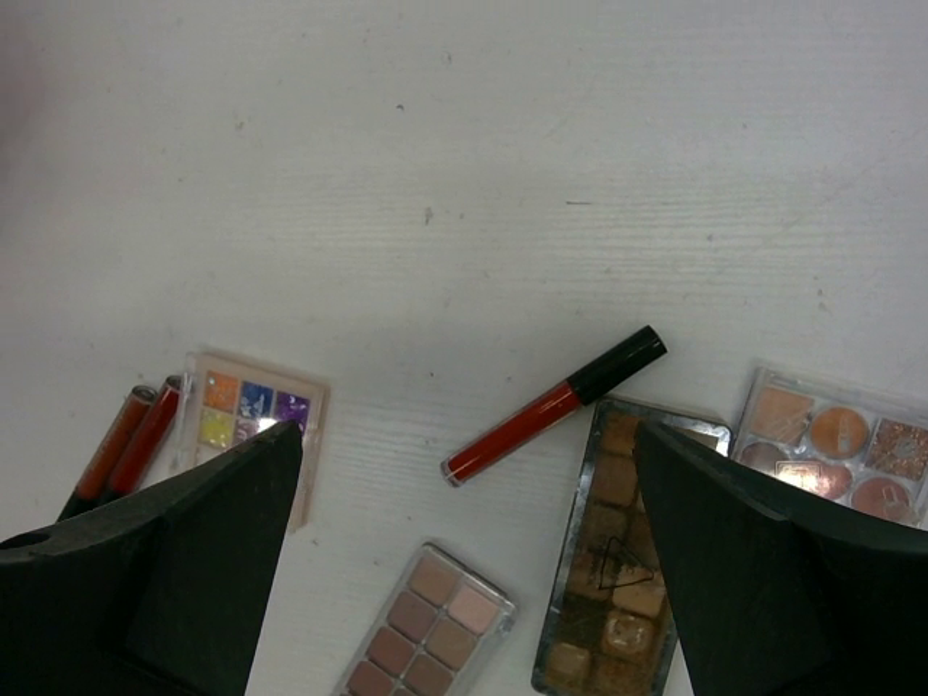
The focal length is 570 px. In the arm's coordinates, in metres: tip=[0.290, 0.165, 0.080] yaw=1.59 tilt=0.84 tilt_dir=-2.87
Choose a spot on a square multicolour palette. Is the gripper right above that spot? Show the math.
Square multicolour palette: pixel (247, 406)
Going straight down, the gripper lands at: (524, 400)
Offset right in the image ~ -0.131 m
Offset up in the image ~ -0.006 m
Image right, in the arm's axes = (cos(yaw), sin(yaw)) = (cos(1.59), sin(1.59)) = (-0.019, 1.000)
Image up, in the arm's axes = (-sin(yaw), cos(yaw)) = (-1.000, -0.019)
Move = offset right * image right + offset up * image up = -0.131 * (-0.019, 1.000) + (-0.006) * (-1.000, -0.019) = (0.008, -0.131) m
Target = tip + move = (0.290, 0.165) + (0.008, -0.131) = (0.298, 0.034) m
Distance to move = sqrt(0.008**2 + (-0.131)**2) = 0.131 m
Lined up (within 0.02 m)? 0.131 >= 0.02, so no
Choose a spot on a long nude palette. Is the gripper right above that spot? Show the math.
Long nude palette: pixel (428, 624)
Going straight down, the gripper lands at: (524, 400)
Offset right in the image ~ -0.044 m
Offset up in the image ~ -0.101 m
Image right, in the arm's axes = (cos(yaw), sin(yaw)) = (cos(1.59), sin(1.59)) = (-0.019, 1.000)
Image up, in the arm's axes = (-sin(yaw), cos(yaw)) = (-1.000, -0.019)
Move = offset right * image right + offset up * image up = -0.044 * (-0.019, 1.000) + (-0.101) * (-1.000, -0.019) = (0.102, -0.042) m
Target = tip + move = (0.290, 0.165) + (0.102, -0.042) = (0.392, 0.123) m
Distance to move = sqrt(0.102**2 + (-0.042)**2) = 0.110 m
Lined up (within 0.02 m)? 0.110 >= 0.02, so no
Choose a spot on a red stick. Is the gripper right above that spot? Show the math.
Red stick: pixel (558, 406)
Going straight down, the gripper lands at: (524, 400)
Offset right in the image ~ 0.015 m
Offset up in the image ~ -0.001 m
Image right, in the arm's axes = (cos(yaw), sin(yaw)) = (cos(1.59), sin(1.59)) = (-0.019, 1.000)
Image up, in the arm's axes = (-sin(yaw), cos(yaw)) = (-1.000, -0.019)
Move = offset right * image right + offset up * image up = 0.015 * (-0.019, 1.000) + (-0.001) * (-1.000, -0.019) = (0.001, 0.015) m
Target = tip + move = (0.290, 0.165) + (0.001, 0.015) = (0.291, 0.180) m
Distance to move = sqrt(0.001**2 + 0.015**2) = 0.015 m
Lined up (within 0.02 m)? 0.015 < 0.02, so yes
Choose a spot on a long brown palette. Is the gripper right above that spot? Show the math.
Long brown palette: pixel (609, 580)
Going straight down, the gripper lands at: (524, 400)
Offset right in the image ~ 0.035 m
Offset up in the image ~ -0.073 m
Image right, in the arm's axes = (cos(yaw), sin(yaw)) = (cos(1.59), sin(1.59)) = (-0.019, 1.000)
Image up, in the arm's axes = (-sin(yaw), cos(yaw)) = (-1.000, -0.019)
Move = offset right * image right + offset up * image up = 0.035 * (-0.019, 1.000) + (-0.073) * (-1.000, -0.019) = (0.072, 0.036) m
Target = tip + move = (0.290, 0.165) + (0.072, 0.036) = (0.362, 0.201) m
Distance to move = sqrt(0.072**2 + 0.036**2) = 0.080 m
Lined up (within 0.02 m)? 0.080 >= 0.02, so no
